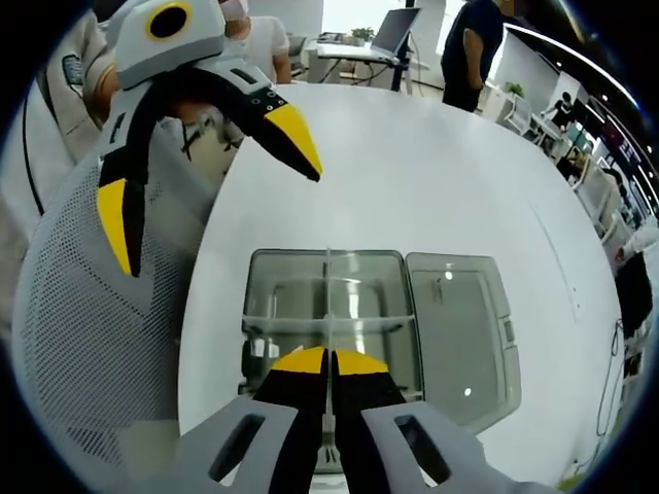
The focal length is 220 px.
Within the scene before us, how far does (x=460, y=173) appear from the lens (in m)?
0.31

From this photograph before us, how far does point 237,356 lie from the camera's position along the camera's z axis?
0.16m

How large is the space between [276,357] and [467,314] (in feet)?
0.55

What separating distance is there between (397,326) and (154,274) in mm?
246

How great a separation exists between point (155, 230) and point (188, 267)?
0.06 m

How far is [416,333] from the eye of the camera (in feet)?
0.44

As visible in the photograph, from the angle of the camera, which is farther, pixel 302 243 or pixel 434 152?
pixel 434 152

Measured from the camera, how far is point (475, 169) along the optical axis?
1.082ft

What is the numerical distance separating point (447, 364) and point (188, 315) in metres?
0.23

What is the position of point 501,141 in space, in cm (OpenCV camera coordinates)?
(54.4, -34.9, 46.1)

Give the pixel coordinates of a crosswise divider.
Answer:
[360,324]

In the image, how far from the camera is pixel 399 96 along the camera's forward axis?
514mm

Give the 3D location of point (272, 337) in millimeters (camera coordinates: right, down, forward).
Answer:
(-48, 72, 168)

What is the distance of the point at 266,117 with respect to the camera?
0.10 m

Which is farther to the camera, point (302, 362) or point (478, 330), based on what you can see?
point (478, 330)

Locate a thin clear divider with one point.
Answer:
(327, 293)

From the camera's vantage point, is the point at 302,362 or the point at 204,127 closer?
the point at 302,362

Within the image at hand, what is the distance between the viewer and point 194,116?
0.418 ft

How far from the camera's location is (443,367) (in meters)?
0.13
